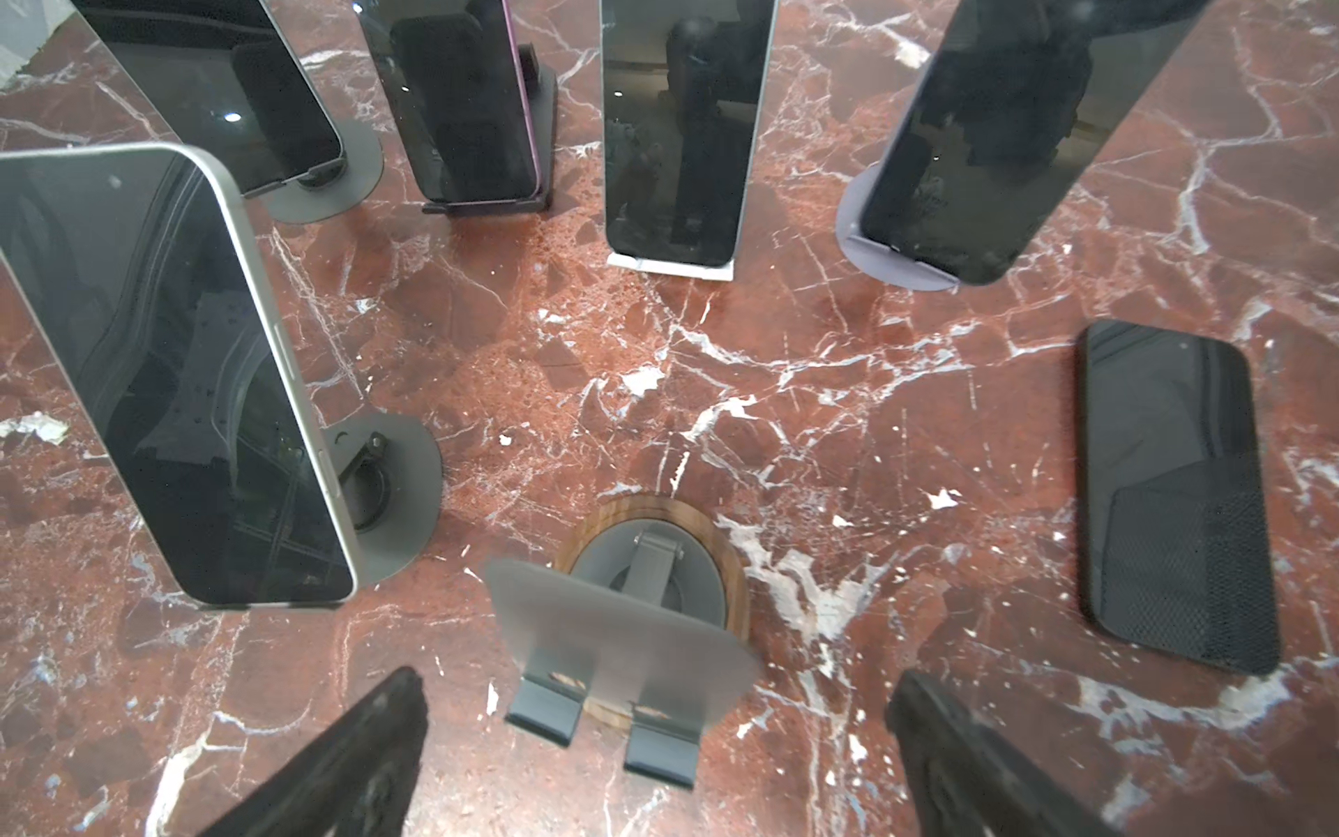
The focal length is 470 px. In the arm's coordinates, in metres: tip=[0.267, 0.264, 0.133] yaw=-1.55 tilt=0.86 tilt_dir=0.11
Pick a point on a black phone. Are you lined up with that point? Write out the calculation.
Black phone: at (1178, 579)
Where the gripper would land if lowered straight down: (676, 656)
Error right in the picture ≈ 0.219 m
Error up in the picture ≈ 0.027 m
Picture right, in the arm's axes = (cos(yaw), sin(yaw)) = (cos(-1.55), sin(-1.55)) = (0.021, -1.000)
Picture up, in the arm's axes = (-sin(yaw), cos(yaw)) = (1.000, 0.021)
Move = error right × picture right + error up × picture up = 0.219 × (0.021, -1.000) + 0.027 × (1.000, 0.021) = (0.032, -0.218) m
New position = tip + move = (0.267, 0.264) + (0.032, -0.218) = (0.299, 0.046) m
Distance to move = √(0.032² + (-0.218)²) = 0.220 m
Lined up (within 0.02 m)? 0.220 ≥ 0.02, so no
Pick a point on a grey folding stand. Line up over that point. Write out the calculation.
Grey folding stand: at (593, 643)
Where the gripper would land if lowered straight down: (676, 656)
Error right in the picture ≈ -0.016 m
Error up in the picture ≈ 0.007 m
Picture right, in the arm's axes = (cos(yaw), sin(yaw)) = (cos(-1.55), sin(-1.55)) = (0.021, -1.000)
Picture up, in the arm's axes = (-sin(yaw), cos(yaw)) = (1.000, 0.021)
Move = error right × picture right + error up × picture up = -0.016 × (0.021, -1.000) + 0.007 × (1.000, 0.021) = (0.007, 0.016) m
New position = tip + move = (0.267, 0.264) + (0.007, 0.016) = (0.274, 0.280) m
Distance to move = √(0.007² + 0.016²) = 0.017 m
Already lined up (within 0.02 m)? 0.017 < 0.02, so yes
